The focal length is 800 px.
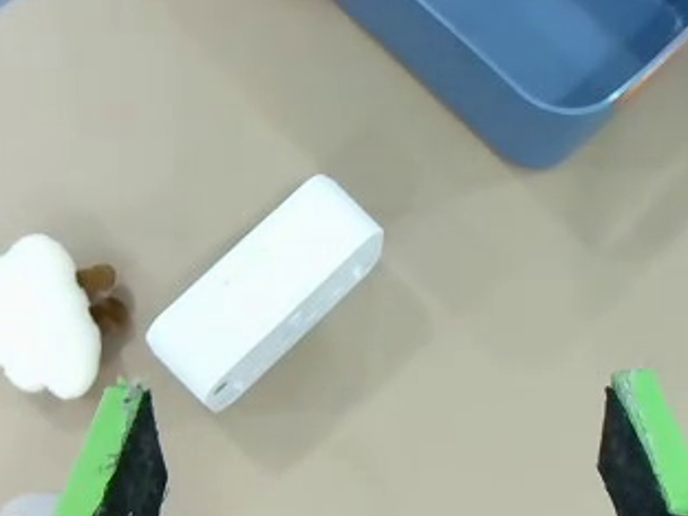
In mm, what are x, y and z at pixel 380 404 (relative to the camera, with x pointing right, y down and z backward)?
(21, 86, -464)

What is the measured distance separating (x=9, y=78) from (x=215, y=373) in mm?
290

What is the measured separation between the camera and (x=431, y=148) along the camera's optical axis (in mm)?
513

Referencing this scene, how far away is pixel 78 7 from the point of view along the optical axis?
1.818ft

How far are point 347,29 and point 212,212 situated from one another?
0.16 m

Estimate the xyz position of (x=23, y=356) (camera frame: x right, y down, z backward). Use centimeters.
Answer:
(-18.3, 5.8, -43.2)

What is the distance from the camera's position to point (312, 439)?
45.8 cm

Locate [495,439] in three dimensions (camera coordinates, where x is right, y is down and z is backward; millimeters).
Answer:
(87, 107, -455)

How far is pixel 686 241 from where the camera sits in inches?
19.27

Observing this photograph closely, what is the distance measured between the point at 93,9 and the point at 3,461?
32.5cm

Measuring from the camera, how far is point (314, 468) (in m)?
0.45

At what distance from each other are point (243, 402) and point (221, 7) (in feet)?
0.91

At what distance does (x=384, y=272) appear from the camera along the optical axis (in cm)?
48.8

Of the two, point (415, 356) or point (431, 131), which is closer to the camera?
point (415, 356)

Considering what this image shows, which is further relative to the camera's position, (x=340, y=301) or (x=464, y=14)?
(x=464, y=14)

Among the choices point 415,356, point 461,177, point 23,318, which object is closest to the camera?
point 23,318

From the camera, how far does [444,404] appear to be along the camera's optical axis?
46.3 centimetres

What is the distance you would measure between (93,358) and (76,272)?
2.19 inches

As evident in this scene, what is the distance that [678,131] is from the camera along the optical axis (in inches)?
20.24

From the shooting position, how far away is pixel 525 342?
472 millimetres

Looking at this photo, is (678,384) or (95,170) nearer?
(678,384)

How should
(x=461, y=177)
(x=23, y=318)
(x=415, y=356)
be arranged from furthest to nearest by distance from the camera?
(x=461, y=177) > (x=415, y=356) > (x=23, y=318)

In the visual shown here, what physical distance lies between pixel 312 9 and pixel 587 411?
329 mm
